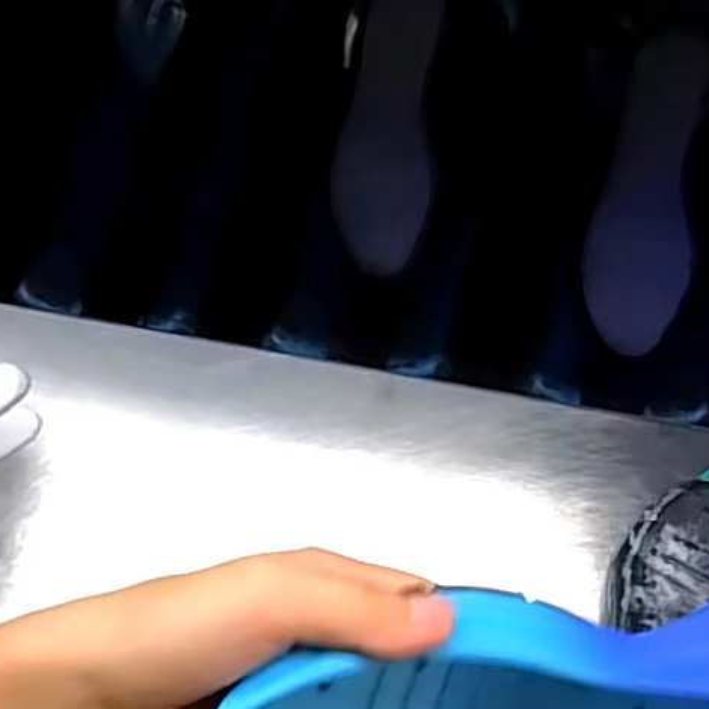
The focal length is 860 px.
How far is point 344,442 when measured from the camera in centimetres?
56.9

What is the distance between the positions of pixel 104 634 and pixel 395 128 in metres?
0.539

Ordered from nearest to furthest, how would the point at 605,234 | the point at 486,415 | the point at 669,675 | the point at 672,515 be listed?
1. the point at 669,675
2. the point at 672,515
3. the point at 486,415
4. the point at 605,234

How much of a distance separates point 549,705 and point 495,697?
0.020 meters

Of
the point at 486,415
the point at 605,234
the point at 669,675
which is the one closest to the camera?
the point at 669,675

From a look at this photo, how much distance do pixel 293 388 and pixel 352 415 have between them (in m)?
0.044

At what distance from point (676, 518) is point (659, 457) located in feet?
0.176

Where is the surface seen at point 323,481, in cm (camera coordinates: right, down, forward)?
(-2.1, 8.6, 55.8)

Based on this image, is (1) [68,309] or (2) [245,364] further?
(1) [68,309]

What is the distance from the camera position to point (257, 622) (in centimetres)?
20.7

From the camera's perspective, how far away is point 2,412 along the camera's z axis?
0.585m

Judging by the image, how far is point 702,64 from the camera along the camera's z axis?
659 millimetres

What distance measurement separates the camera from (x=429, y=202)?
0.678 metres

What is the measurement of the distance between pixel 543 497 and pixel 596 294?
180mm

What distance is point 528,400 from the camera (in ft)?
1.920

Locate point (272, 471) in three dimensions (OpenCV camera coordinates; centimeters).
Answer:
(-5.4, 7.9, 56.3)

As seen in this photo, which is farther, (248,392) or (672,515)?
(248,392)

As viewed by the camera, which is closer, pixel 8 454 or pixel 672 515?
pixel 672 515

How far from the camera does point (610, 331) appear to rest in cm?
65.8

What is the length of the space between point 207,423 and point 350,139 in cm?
25.3

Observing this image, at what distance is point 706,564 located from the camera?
51.1 cm

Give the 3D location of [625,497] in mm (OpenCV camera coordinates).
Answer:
(175, 94, 547)

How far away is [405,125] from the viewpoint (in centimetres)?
69.2
